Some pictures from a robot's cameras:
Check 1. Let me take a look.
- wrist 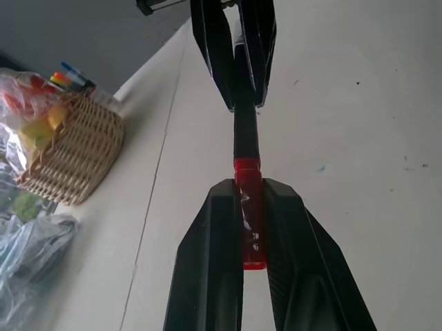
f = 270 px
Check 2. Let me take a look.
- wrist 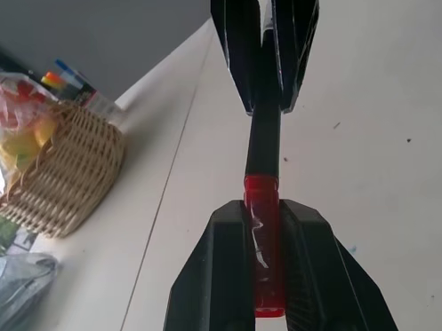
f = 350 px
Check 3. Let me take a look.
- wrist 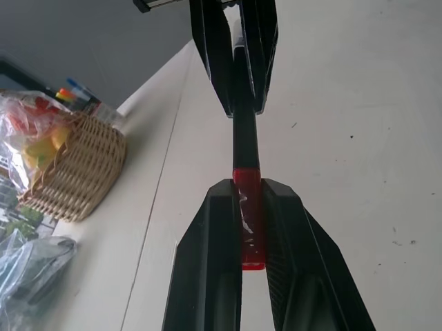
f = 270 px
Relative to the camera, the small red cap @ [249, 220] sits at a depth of 8.9 cm.
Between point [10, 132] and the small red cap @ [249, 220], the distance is 46.1 cm.
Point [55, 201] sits 42.9 cm from the camera.
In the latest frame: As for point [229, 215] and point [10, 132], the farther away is point [10, 132].
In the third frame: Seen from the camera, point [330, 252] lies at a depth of 6.4 cm.
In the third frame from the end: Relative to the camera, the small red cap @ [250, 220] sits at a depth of 8.8 cm.
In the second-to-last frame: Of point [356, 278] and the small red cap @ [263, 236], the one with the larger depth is the small red cap @ [263, 236].
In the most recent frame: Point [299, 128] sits 22.3 cm from the camera.
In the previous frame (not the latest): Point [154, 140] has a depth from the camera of 46.5 cm.
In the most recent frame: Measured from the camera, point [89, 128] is 45.1 cm away.
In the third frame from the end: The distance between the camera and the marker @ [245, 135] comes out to 10.9 cm.
